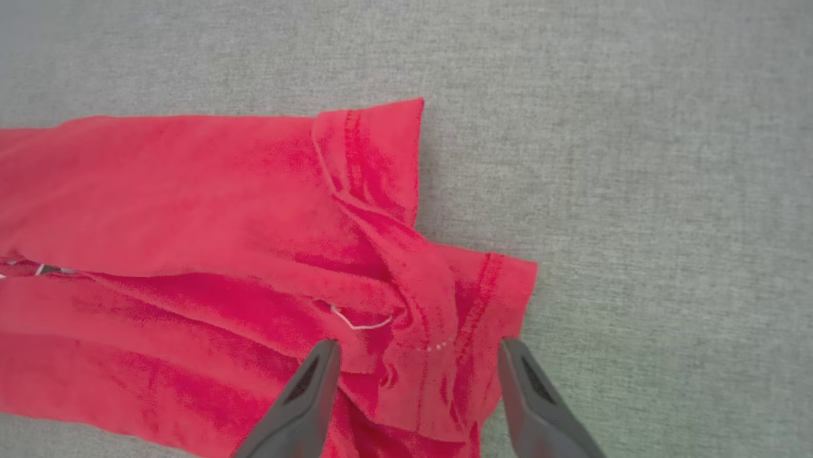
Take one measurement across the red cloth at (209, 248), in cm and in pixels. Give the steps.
Actual span ~ 13.9 cm
Opposite edges: (167, 444), (239, 117)
Span in pixels = sqrt((239 - 167)**2 + (444 - 117)**2) = 335 px
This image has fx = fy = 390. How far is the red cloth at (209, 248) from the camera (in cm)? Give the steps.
Depth = focal length * actual span / span in pixels = 390 * 13.9 / 335 = 16.2 cm
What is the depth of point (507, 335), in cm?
13.1
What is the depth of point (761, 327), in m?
0.123
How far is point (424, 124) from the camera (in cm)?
15.7
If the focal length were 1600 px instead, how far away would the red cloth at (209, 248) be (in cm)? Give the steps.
Depth = focal length * actual span / span in pixels = 1600 * 13.9 / 335 = 66.4 cm
